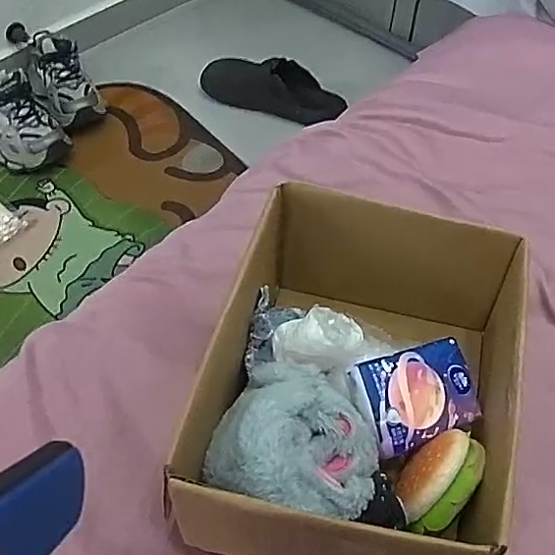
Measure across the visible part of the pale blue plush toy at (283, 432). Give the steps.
Real size ≈ 7.8 cm
Opposite edges: (224, 416), (376, 459)
Apparent size = √((376 − 224)² + (459 − 416)²) = 158 px
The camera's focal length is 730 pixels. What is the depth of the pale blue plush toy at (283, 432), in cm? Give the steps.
Depth = focal length × real size ÷ apparent size = 730 × 7.8 ÷ 158 = 36.0 cm
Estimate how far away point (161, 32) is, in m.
1.538
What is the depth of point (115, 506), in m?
0.382
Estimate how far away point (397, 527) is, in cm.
34.8
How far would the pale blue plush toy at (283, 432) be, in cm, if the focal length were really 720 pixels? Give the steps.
Depth = focal length × real size ÷ apparent size = 720 × 7.8 ÷ 158 = 35.5 cm
